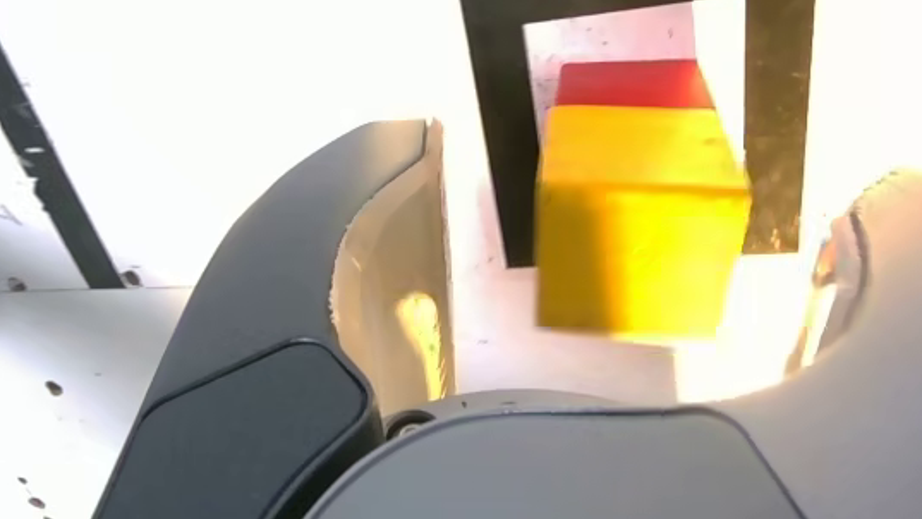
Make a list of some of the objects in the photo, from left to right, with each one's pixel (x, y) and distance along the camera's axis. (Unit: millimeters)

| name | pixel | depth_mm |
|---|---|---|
| yellow cube | [641, 213] | 133 |
| red cube | [675, 83] | 179 |

